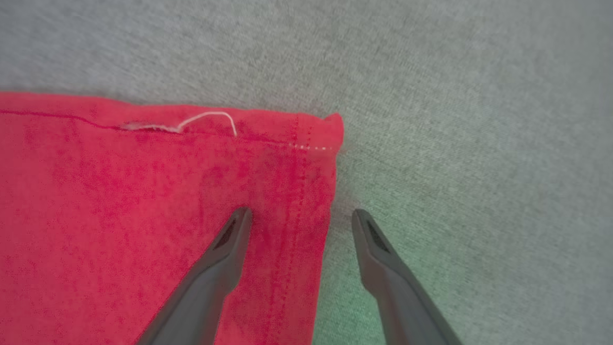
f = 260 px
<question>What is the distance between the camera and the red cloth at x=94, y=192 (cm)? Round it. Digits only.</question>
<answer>10</answer>
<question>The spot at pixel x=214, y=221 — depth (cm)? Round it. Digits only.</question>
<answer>10</answer>
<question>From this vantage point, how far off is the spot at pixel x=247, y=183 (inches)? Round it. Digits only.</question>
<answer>4</answer>
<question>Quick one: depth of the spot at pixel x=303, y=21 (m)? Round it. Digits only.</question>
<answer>0.11</answer>
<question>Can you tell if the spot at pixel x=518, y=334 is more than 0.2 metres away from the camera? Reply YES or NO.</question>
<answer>NO</answer>
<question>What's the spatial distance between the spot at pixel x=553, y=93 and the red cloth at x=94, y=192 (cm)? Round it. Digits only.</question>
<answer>21</answer>
